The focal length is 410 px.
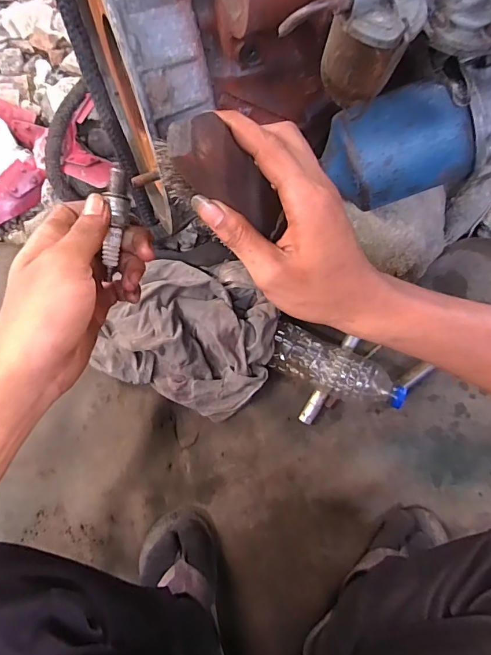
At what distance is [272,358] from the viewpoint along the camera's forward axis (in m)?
0.63

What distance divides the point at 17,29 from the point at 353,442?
93.4cm

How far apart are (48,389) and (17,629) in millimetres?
147

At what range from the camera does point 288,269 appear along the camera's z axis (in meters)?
0.25

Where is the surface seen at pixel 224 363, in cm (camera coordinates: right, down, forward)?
(-3.1, 5.4, 62.6)

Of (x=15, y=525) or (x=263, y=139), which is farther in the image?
(x=15, y=525)

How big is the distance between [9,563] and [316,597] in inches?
16.38

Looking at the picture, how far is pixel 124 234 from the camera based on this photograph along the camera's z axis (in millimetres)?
284

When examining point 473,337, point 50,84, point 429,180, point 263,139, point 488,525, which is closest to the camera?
point 263,139

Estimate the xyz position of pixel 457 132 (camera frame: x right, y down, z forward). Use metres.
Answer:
(0.200, -0.184, 0.385)

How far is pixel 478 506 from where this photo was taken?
0.58m

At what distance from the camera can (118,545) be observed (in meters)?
0.60

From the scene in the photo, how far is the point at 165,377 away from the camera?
620 millimetres

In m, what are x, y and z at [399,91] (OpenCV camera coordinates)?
(0.147, -0.225, 0.387)

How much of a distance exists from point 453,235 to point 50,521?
2.370ft

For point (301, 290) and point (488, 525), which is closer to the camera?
point (301, 290)

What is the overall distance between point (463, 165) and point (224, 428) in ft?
1.52

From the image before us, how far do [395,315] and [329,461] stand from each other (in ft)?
1.34

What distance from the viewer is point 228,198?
0.827 feet

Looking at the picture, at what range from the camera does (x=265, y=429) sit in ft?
2.06

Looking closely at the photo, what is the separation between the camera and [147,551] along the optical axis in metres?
0.60

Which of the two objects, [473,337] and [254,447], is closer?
[473,337]

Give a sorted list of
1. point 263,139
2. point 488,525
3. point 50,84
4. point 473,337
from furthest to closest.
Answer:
1. point 50,84
2. point 488,525
3. point 473,337
4. point 263,139
